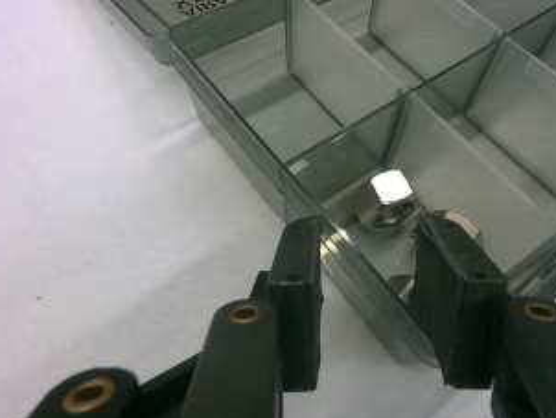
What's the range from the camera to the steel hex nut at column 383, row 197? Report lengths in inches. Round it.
5 in

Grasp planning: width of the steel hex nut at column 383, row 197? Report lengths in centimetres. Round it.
2 cm

